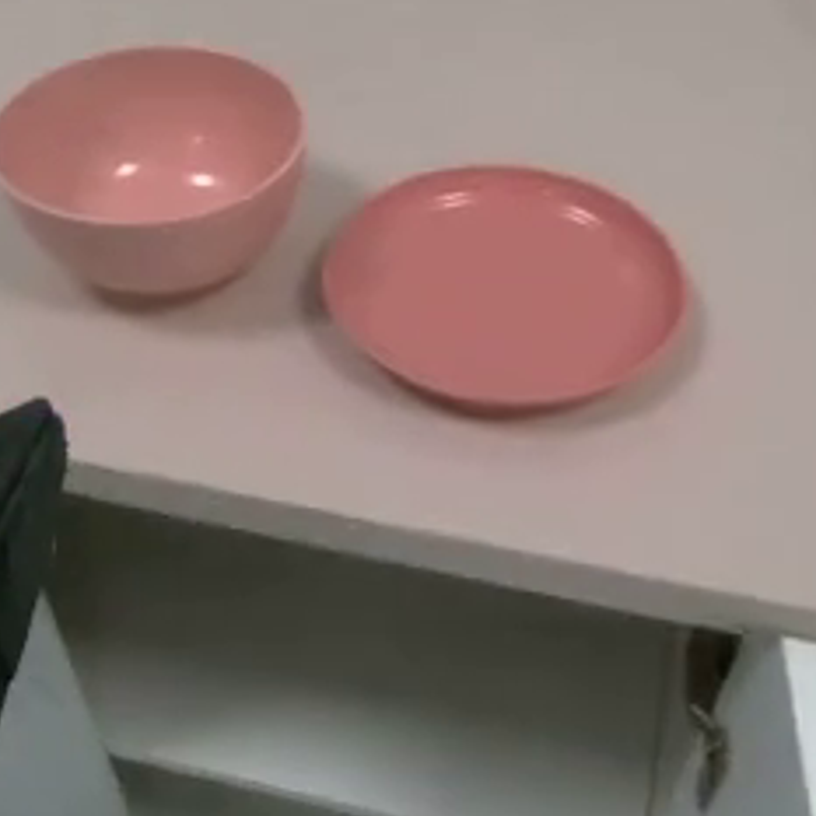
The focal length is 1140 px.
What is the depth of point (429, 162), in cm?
62.4
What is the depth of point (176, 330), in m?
0.540
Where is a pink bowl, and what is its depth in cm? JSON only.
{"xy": [152, 134], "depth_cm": 58.1}
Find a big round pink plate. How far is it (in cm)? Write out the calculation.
Location: (502, 274)
Endpoints: (323, 290), (684, 290)
Span in the image = 684 - 323 = 361 px
True span ~ 16.9 cm
Depth = focal length * true span / span in the image = 1140 * 16.9 / 361 = 53.4 cm
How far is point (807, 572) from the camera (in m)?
0.451
